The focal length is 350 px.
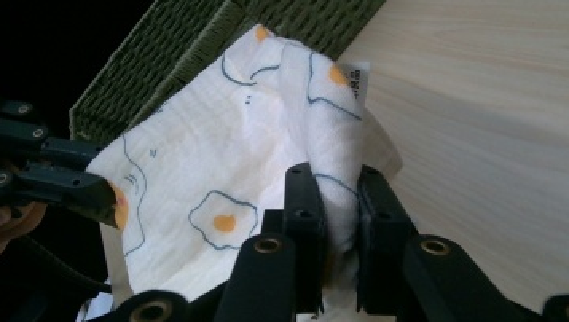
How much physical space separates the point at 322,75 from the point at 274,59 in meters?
0.050

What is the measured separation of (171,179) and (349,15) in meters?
0.268

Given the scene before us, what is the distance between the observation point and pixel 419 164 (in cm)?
23.8

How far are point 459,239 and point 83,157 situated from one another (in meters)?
0.216

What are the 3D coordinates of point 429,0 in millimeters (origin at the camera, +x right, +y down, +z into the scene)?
(133, -147, 313)

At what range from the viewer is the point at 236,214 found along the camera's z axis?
0.443 feet

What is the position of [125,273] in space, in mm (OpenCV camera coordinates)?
(-197, 140, 434)

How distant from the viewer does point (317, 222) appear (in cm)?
7.6

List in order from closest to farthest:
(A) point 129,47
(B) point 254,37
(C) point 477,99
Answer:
1. (B) point 254,37
2. (C) point 477,99
3. (A) point 129,47

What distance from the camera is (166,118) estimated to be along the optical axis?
174 mm

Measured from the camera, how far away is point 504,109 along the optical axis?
0.218 metres

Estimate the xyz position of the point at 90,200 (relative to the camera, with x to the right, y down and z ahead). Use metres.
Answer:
(-0.098, 0.020, 0.178)

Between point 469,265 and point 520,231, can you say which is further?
point 520,231

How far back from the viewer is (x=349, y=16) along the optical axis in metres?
0.347

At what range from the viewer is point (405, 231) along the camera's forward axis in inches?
2.95

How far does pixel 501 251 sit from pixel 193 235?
0.525ft

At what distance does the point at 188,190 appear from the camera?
15.3 centimetres

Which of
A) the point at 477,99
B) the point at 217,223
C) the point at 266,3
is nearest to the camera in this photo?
the point at 217,223

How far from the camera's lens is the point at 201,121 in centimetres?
16.5

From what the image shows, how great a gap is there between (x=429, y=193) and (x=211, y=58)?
211 millimetres

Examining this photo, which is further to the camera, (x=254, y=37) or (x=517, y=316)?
(x=254, y=37)

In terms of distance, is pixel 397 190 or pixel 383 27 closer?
pixel 397 190

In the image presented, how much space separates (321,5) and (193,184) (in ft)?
0.820
